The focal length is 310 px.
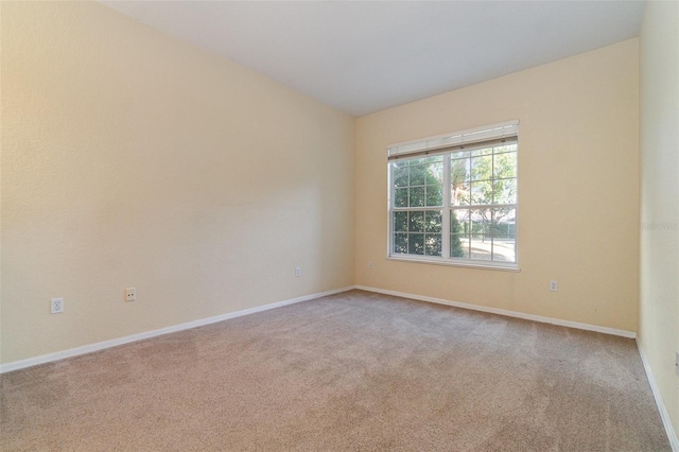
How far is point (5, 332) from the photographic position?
2188mm

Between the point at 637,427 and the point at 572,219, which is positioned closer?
the point at 637,427

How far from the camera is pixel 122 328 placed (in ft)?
8.87

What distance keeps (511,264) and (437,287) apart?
96 cm

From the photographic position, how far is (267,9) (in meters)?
2.59

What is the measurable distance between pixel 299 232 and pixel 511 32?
3157mm

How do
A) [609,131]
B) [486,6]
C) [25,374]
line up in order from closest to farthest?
1. [25,374]
2. [486,6]
3. [609,131]

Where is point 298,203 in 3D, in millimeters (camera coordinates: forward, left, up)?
(4238, 557, 311)

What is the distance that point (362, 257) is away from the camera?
5094 mm

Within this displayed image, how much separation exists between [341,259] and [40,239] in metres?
3.46

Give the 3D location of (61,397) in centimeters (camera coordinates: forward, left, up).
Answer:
(185, 166, -102)

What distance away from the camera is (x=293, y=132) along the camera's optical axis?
4.19 meters

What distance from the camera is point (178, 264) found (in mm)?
3068

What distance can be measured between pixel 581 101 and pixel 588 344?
2358 mm

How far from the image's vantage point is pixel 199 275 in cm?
322

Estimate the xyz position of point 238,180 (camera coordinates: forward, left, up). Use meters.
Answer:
(3.55, 1.16, 0.51)

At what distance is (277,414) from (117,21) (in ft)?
11.0

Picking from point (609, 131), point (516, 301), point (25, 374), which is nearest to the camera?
point (25, 374)

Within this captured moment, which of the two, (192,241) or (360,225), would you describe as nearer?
(192,241)

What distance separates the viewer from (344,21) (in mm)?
2734

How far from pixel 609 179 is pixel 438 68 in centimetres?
206

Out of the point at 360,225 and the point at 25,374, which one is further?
the point at 360,225

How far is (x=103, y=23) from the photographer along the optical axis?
103 inches
